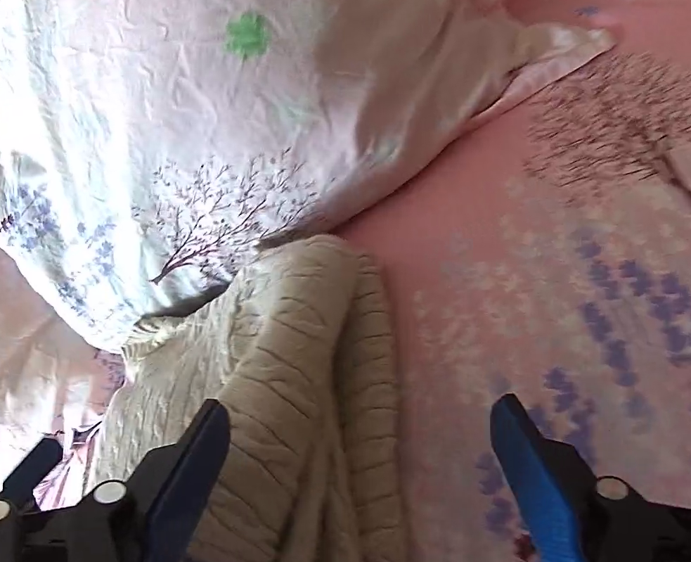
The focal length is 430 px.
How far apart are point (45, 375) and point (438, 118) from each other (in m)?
0.430

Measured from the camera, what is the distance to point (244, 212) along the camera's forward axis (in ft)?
0.812

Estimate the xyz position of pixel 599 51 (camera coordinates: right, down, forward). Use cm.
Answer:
(14.8, -13.6, 19.8)

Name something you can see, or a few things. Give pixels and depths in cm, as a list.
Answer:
- pink bedsheet (676, 270): 12.5 cm
- flower-printed pillow (192, 66): 19.4 cm

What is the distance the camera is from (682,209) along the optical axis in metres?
0.132

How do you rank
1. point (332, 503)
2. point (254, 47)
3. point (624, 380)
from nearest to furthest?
point (624, 380) < point (332, 503) < point (254, 47)

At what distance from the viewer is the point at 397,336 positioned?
0.206 m

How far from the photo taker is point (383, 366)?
7.40 inches

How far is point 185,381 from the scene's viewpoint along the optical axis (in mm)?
230

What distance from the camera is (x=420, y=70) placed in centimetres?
21.8

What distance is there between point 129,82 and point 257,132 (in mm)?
81

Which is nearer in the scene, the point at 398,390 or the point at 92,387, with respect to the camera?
the point at 398,390

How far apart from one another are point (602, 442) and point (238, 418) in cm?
12.2

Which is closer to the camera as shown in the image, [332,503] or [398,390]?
[332,503]

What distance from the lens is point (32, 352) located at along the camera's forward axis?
1.171 feet

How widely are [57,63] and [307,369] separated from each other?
236 millimetres

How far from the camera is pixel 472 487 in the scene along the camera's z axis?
142 millimetres

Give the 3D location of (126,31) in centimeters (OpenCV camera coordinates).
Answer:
(-11.9, -13.5, 18.4)
